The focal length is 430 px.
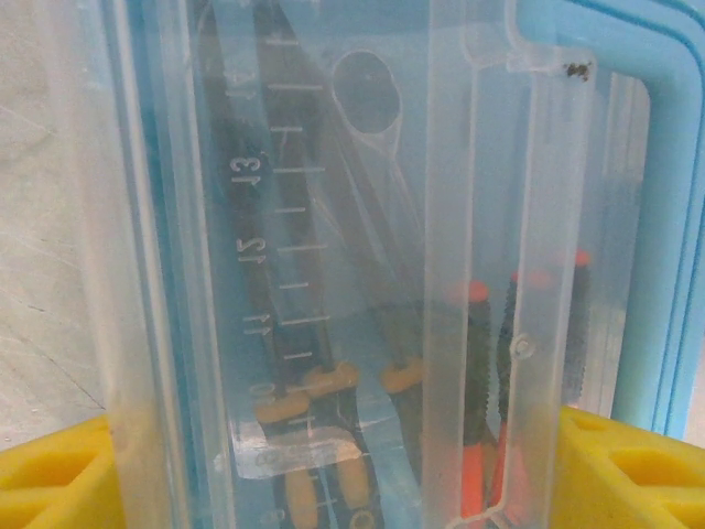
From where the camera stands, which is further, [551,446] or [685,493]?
[551,446]

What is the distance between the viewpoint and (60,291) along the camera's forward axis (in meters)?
0.150

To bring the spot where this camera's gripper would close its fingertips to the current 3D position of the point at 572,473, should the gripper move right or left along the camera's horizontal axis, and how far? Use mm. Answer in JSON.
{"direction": "right", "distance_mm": 38}

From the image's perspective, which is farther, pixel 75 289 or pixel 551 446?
pixel 75 289

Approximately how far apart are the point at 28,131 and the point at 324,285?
0.107m

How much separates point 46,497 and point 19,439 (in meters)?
0.128

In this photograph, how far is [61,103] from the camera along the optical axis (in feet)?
0.453

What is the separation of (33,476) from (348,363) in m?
0.076

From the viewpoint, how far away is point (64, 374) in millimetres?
156

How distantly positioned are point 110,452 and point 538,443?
0.078m

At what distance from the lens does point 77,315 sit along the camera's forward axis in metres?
0.154

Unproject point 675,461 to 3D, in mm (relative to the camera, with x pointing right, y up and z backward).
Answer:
(53, -31, -69)

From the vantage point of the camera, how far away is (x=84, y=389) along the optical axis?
0.160m

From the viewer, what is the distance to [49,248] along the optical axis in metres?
0.146

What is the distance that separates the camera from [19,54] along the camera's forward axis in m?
0.132

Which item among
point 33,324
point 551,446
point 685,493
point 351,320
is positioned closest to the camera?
point 685,493

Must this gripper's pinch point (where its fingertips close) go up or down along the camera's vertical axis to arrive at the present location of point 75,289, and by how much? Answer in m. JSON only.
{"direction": "up", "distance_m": 0.027}

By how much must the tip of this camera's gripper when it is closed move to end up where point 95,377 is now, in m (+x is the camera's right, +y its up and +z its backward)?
(-0.095, -0.007, -0.068)

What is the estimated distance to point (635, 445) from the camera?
2.79 inches

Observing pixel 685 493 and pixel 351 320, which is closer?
pixel 685 493

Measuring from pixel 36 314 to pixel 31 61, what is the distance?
8.3 centimetres

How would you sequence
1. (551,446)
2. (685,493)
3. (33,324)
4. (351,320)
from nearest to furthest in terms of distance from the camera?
(685,493) → (551,446) → (351,320) → (33,324)

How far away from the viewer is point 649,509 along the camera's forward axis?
0.183 ft

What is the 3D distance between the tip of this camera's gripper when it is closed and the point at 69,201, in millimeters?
122

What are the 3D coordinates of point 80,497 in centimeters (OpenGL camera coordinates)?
(-3.7, -3.3, -6.0)

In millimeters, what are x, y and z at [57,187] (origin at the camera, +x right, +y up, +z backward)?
(-96, 26, -143)
